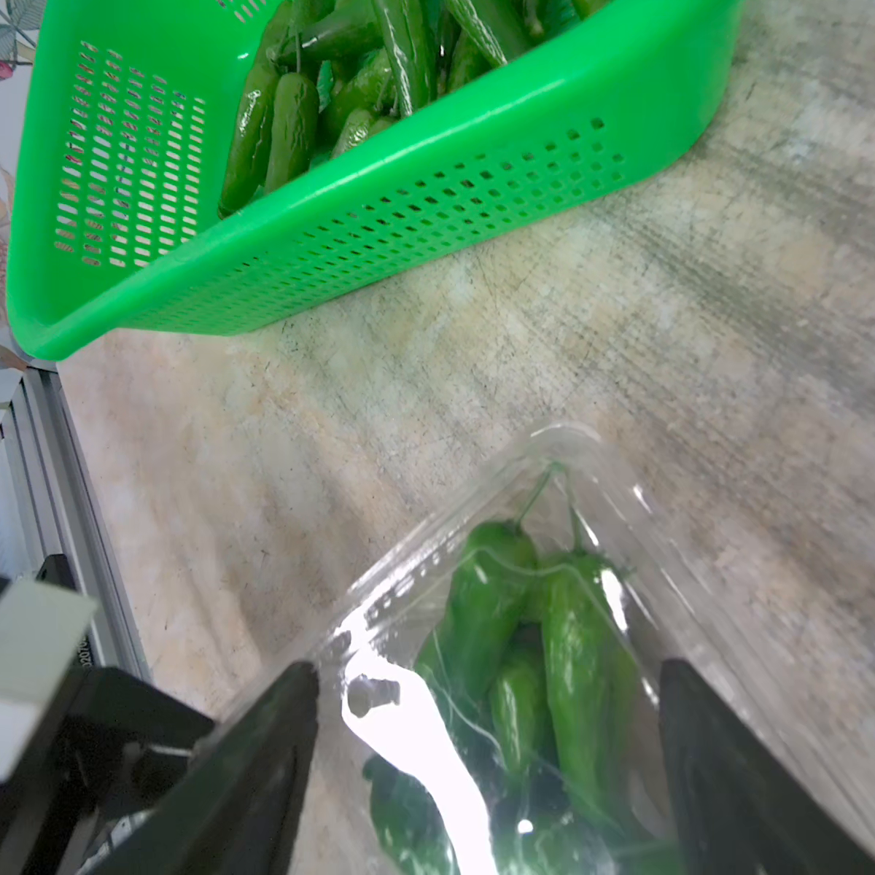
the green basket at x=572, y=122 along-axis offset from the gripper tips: 9.1 centimeters.
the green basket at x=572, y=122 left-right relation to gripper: Right.
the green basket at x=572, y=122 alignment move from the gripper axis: 2.2 centimeters to the right, 9.6 centimeters up.
